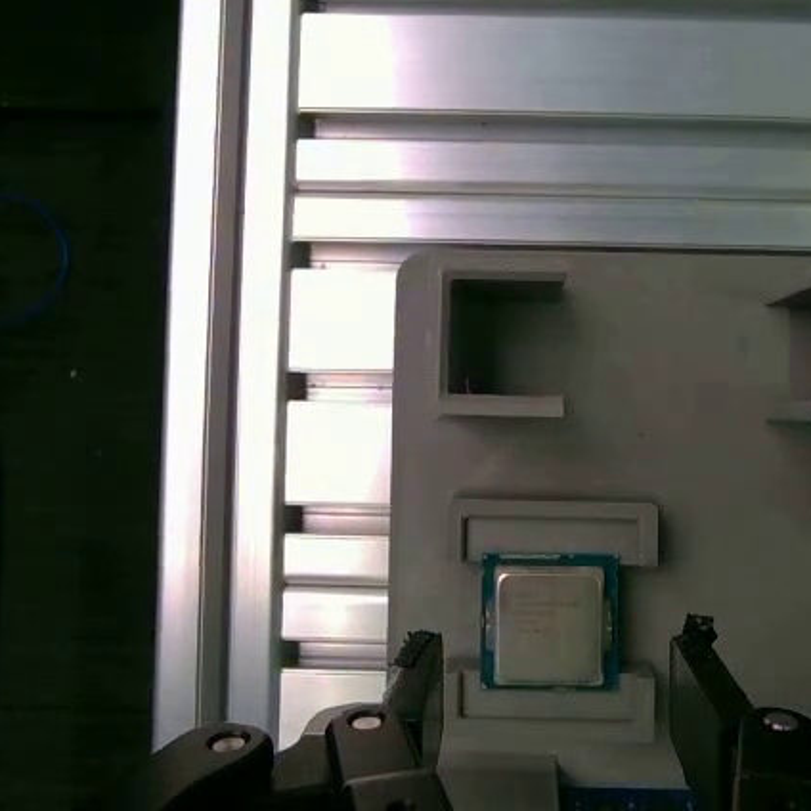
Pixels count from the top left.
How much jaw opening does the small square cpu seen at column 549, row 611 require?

Roughly 37 millimetres.

